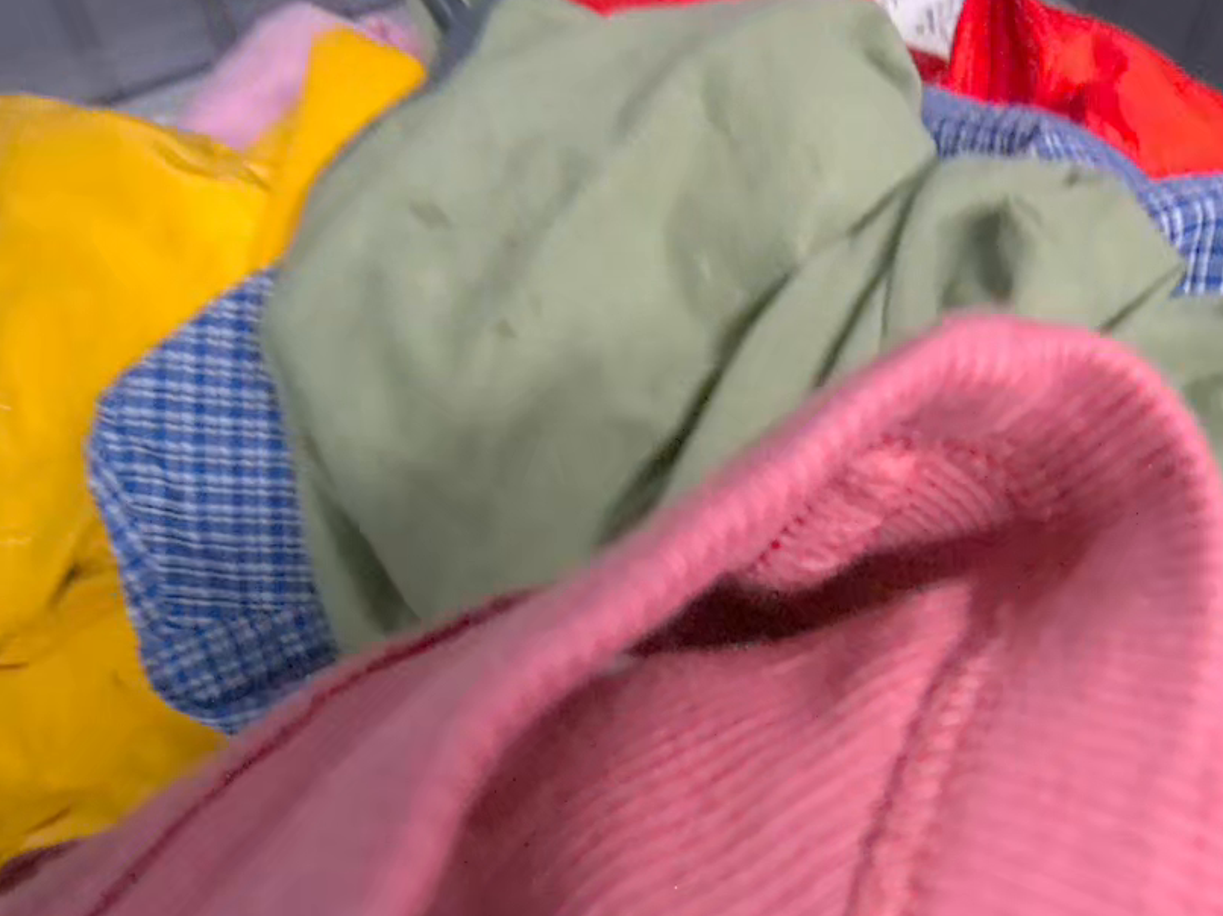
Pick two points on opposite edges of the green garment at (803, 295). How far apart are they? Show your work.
True size ≈ 21.8 cm
Opposite edges: (262, 334), (1181, 268)
Apparent size = √((1181 − 262)² + (334 − 268)²) = 921 px
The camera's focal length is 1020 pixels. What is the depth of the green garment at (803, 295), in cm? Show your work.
Depth = focal length × true size ÷ apparent size = 1020 × 21.8 ÷ 921 = 24.1 cm
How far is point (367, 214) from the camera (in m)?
0.255
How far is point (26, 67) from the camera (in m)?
0.445
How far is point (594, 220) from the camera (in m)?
0.254
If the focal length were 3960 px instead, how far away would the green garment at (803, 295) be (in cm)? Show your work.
Depth = focal length × true size ÷ apparent size = 3960 × 21.8 ÷ 921 = 93.7 cm
